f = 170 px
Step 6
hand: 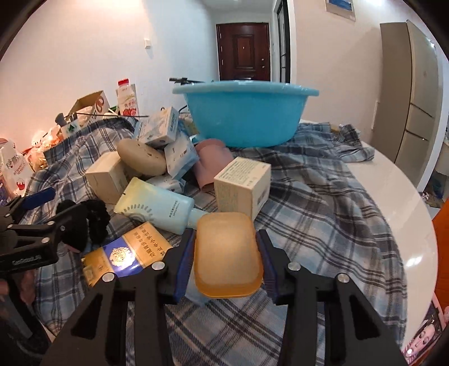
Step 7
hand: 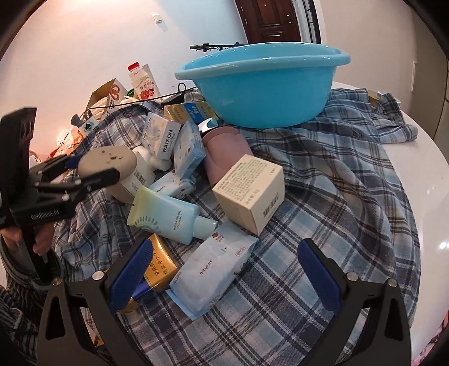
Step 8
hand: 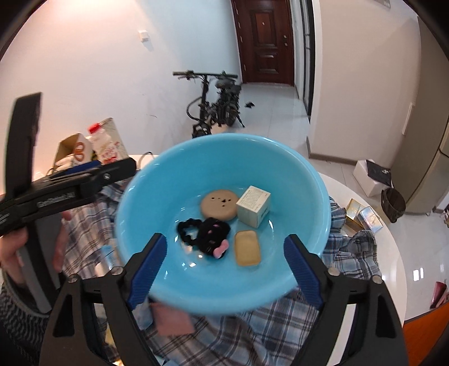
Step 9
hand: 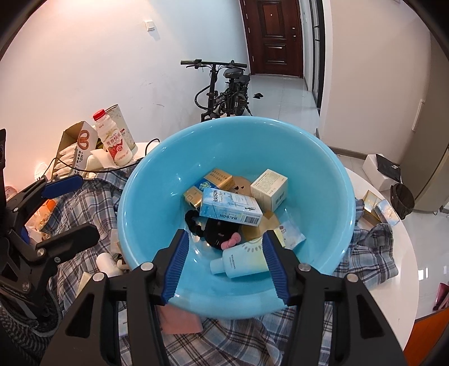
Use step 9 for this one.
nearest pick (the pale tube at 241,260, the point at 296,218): pale tube at 241,260
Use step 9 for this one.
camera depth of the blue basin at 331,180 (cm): 19.1
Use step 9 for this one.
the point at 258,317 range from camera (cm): 17.5
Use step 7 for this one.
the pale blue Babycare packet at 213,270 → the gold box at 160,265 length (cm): 5.4
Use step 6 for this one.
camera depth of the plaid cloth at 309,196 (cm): 19.9
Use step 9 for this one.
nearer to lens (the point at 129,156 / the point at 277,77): point at 129,156
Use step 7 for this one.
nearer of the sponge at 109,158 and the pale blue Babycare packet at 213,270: pale blue Babycare packet
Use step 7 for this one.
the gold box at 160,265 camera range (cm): 14.5
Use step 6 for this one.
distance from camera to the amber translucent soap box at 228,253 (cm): 9.8
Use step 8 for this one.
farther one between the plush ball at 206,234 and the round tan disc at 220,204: round tan disc
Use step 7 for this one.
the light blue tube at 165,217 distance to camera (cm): 17.4
